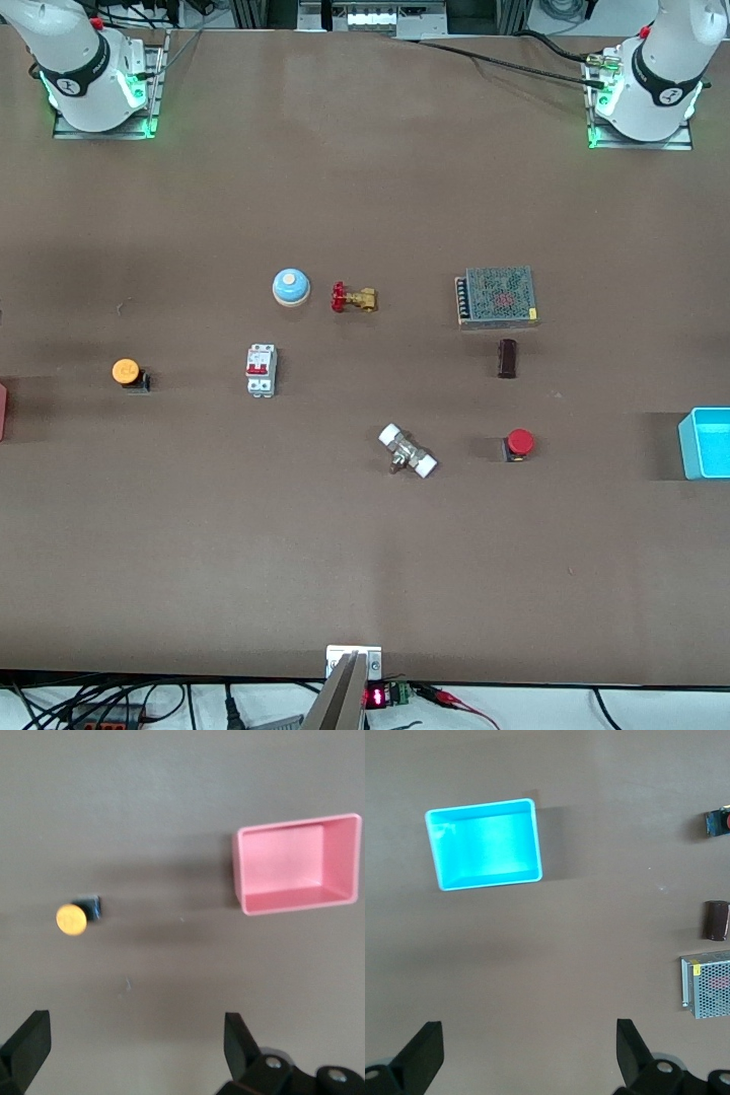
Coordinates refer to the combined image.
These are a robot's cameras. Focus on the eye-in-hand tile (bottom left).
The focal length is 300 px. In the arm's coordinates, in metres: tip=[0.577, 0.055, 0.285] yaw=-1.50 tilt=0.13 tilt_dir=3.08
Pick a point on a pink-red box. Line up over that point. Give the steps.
Pink-red box: pixel (298, 864)
Going straight down, the gripper lands at: (154, 904)
Gap right in the picture ≈ 0.212 m
Gap up in the picture ≈ 0.057 m
Picture right, in the arm's axes = (cos(yaw), sin(yaw)) = (cos(-1.50), sin(-1.50)) = (0.071, -0.997)
Picture up, in the arm's axes = (-sin(yaw), cos(yaw)) = (0.997, 0.071)
Move = gap right × picture right + gap up × picture up = 0.212 × (0.071, -0.997) + 0.057 × (0.997, 0.071) = (0.072, -0.207) m
New position = tip + move = (0.577, 0.055) + (0.072, -0.207) = (0.649, -0.152) m
Distance to move = √(0.072² + (-0.207)²) = 0.219 m
Already lined up (within 0.02 m)? 0.219 ≥ 0.02, so no
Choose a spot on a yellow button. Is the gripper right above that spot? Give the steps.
Yellow button: pixel (70, 918)
Going straight down, the gripper lands at: (154, 904)
Gap right in the picture ≈ -0.103 m
Gap up in the picture ≈ -0.002 m
Picture right, in the arm's axes = (cos(yaw), sin(yaw)) = (cos(-1.50), sin(-1.50)) = (0.071, -0.997)
Picture up, in the arm's axes = (-sin(yaw), cos(yaw)) = (0.997, 0.071)
Move = gap right × picture right + gap up × picture up = -0.103 × (0.071, -0.997) + (-0.002) × (0.997, 0.071) = (-0.009, 0.103) m
New position = tip + move = (0.577, 0.055) + (-0.009, 0.103) = (0.568, 0.158) m
Distance to move = √((-0.009)² + 0.103²) = 0.103 m
Lined up (within 0.02 m)? 0.103 ≥ 0.02, so no
